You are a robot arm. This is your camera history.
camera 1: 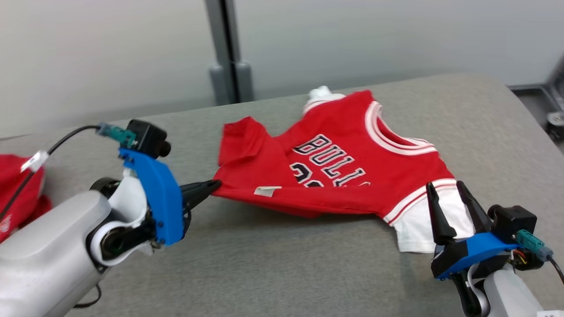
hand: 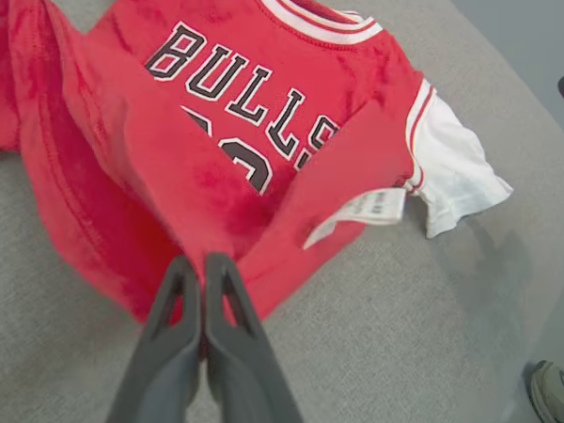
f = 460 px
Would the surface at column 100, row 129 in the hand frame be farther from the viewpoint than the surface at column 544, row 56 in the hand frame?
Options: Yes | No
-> No
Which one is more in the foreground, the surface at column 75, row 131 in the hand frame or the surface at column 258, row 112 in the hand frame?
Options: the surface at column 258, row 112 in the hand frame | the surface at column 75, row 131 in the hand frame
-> the surface at column 75, row 131 in the hand frame
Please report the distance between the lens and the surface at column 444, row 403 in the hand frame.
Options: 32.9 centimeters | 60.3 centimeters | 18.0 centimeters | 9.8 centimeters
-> 32.9 centimeters
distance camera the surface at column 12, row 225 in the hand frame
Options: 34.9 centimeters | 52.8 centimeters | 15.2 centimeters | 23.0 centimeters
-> 23.0 centimeters
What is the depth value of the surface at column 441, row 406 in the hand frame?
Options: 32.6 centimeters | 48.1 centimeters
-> 32.6 centimeters
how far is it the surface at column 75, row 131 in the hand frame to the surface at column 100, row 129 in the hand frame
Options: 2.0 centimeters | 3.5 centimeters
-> 2.0 centimeters
